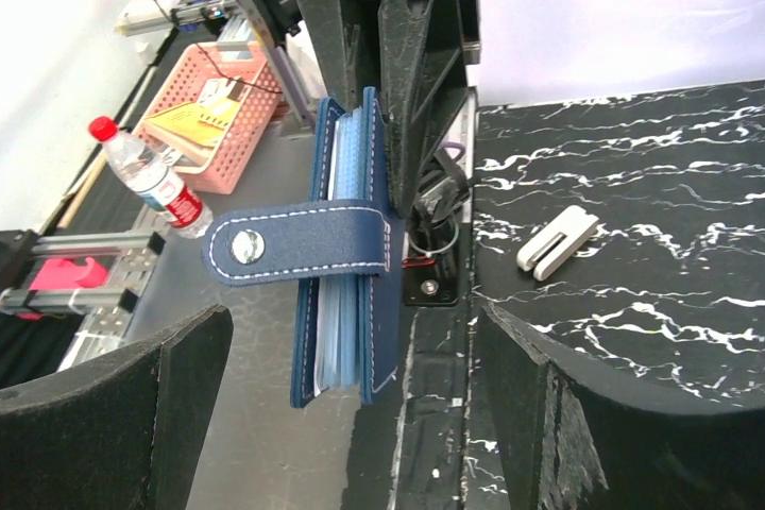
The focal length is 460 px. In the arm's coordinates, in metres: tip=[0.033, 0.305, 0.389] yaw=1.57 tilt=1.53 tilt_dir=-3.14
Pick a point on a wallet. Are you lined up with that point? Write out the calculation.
Wallet: pixel (326, 241)
Going straight down, the gripper lands at: (351, 314)
Gap right in the image ≈ 0.002 m
Gap up in the image ≈ 0.006 m
Image right, in the arm's axes = (cos(yaw), sin(yaw)) = (cos(1.57), sin(1.57)) = (0.001, 1.000)
Image up, in the arm's axes = (-sin(yaw), cos(yaw)) = (-1.000, 0.001)
Move = gap right * image right + gap up * image up = 0.002 * (0.001, 1.000) + 0.006 * (-1.000, 0.001) = (-0.006, 0.002) m
Target = tip + move = (0.033, 0.305) + (-0.006, 0.002) = (0.027, 0.307) m
Length of the move = sqrt((-0.006)^2 + 0.002^2) = 0.006 m
Lined up (within 0.02 m)? 0.006 < 0.02, so yes
